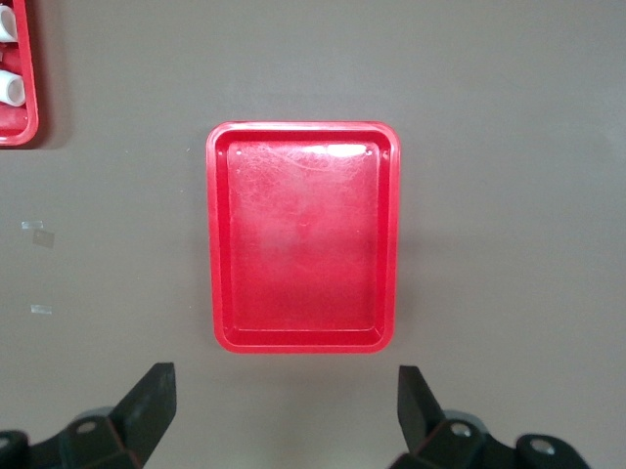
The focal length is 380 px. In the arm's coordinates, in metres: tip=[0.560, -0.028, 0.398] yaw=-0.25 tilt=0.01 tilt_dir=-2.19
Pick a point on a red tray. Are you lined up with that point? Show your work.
Red tray: pixel (304, 234)
Spot straight below the gripper: (307, 241)
Offset right in the picture ≈ -0.003 m
Offset up in the picture ≈ 0.009 m
Picture right, in the arm's axes = (cos(yaw), sin(yaw)) = (cos(-0.25), sin(-0.25)) = (0.969, -0.247)
Picture up, in the arm's axes = (-sin(yaw), cos(yaw)) = (0.247, 0.969)
Move = offset right * picture right + offset up * picture up = -0.003 * (0.969, -0.247) + 0.009 * (0.247, 0.969) = (-0.001, 0.009) m
Goal = tip + move = (0.560, -0.028) + (-0.001, 0.009) = (0.559, -0.019) m
Length of the move = sqrt((-0.001)^2 + 0.009^2) = 0.009 m
Lined up (within 0.02 m)? 0.009 < 0.02, so yes
